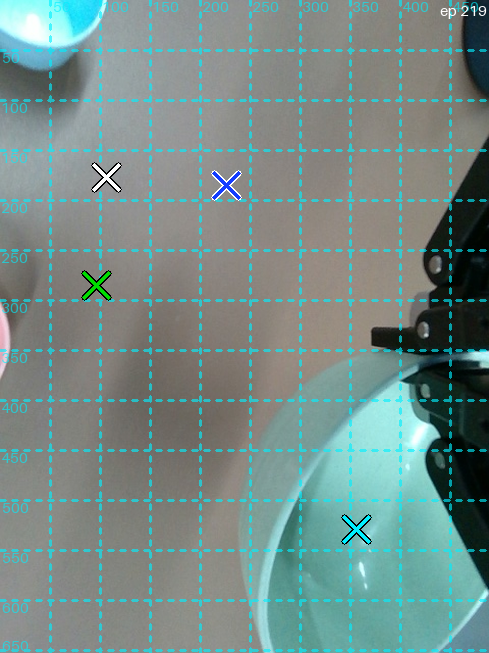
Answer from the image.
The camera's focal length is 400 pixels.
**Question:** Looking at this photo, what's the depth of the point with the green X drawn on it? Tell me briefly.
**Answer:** Depth: 32.9 cm.

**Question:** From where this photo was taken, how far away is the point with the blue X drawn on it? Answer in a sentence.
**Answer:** The depth is 35.8 cm.

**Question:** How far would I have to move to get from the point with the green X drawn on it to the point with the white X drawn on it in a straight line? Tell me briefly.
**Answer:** Straight line: 8.7 cm.

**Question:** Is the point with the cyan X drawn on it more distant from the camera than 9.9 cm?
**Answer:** Yes

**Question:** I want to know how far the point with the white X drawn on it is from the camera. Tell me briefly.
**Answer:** Around 31.2 cm.

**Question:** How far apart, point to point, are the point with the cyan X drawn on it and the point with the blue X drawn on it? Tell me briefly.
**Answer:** 29.2 cm

